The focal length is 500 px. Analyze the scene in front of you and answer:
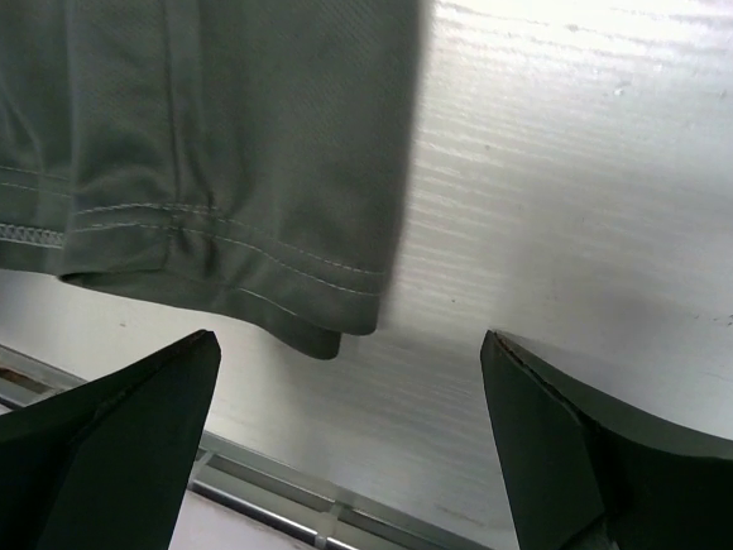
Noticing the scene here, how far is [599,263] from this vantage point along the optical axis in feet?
0.433

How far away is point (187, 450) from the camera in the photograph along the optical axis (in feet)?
0.407

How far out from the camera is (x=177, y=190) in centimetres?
15.4

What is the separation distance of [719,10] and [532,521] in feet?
0.390

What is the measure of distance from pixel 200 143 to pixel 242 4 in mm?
42

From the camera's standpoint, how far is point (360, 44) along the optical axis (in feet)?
0.446

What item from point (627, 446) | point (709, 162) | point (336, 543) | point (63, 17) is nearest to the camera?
point (627, 446)

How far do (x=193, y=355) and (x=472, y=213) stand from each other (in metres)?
0.085

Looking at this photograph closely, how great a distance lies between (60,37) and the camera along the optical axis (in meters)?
0.168

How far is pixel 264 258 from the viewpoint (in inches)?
6.11

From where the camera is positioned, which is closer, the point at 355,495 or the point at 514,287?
the point at 514,287

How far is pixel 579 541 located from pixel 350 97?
0.392 ft

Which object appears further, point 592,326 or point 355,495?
point 355,495

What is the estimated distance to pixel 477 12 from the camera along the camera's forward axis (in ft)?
0.410

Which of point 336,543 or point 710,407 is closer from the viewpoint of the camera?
point 710,407

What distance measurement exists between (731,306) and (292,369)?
13.4 cm

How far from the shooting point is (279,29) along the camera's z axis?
0.143m

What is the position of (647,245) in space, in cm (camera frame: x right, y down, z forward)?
(7.3, -0.7, 12.6)

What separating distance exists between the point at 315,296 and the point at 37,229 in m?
0.124

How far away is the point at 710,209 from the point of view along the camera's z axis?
119mm

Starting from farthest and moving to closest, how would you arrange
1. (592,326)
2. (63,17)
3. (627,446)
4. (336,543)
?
(336,543), (63,17), (592,326), (627,446)

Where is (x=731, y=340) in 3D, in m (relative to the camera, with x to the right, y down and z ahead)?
(0.095, 0.017, 0.126)

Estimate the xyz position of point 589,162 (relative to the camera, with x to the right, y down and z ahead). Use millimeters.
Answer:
(57, -29, 126)
